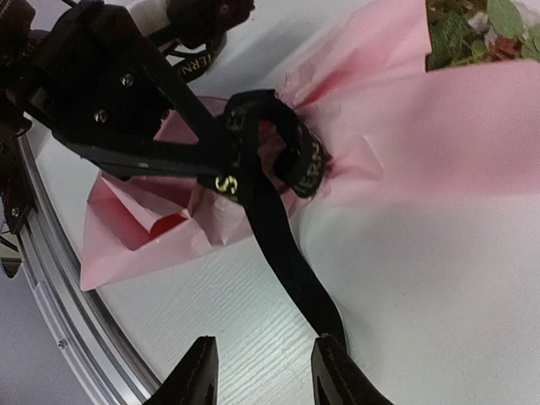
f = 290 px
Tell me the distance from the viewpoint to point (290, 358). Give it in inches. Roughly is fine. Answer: Point (290, 358) sits about 8 inches away.
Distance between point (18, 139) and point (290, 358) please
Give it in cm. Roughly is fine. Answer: Roughly 52 centimeters in a straight line.
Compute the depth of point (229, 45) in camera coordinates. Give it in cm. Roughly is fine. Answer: Depth: 28 centimeters.
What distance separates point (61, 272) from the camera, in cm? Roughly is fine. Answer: 28 centimeters from the camera.
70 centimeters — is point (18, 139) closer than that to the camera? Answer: Yes
